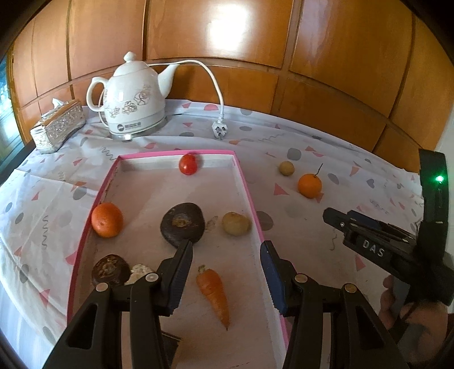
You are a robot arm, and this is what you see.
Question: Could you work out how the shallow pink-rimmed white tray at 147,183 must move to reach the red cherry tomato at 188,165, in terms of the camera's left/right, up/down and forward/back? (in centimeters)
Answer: right by 6.0, then up by 2.5, then forward by 0.6

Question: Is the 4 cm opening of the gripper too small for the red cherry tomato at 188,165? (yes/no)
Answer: No.

